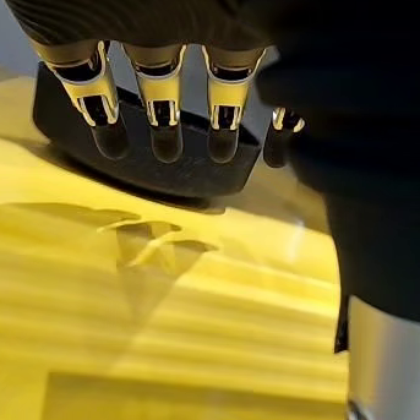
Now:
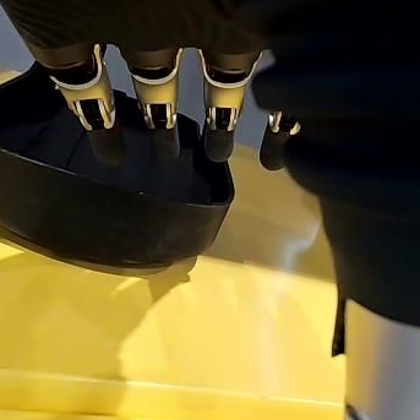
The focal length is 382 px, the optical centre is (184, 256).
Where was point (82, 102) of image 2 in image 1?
on the gripper
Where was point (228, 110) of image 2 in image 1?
on the gripper
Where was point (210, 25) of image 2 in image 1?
on the gripper
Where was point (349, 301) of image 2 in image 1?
on the gripper
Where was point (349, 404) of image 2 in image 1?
on the gripper
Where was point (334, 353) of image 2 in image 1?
on the gripper
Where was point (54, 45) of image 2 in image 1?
on the gripper
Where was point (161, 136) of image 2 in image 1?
on the gripper
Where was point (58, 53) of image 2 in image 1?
on the gripper
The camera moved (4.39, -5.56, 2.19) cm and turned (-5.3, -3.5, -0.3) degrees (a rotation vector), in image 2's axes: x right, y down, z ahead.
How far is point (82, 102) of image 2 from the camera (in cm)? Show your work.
Same point in image 1: it moves with the camera, so can't triangulate
Depth by eye ≈ 14.5 cm
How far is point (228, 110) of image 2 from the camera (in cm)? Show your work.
Same point in image 1: it moves with the camera, so can't triangulate
Depth by eye ≈ 16.4 cm
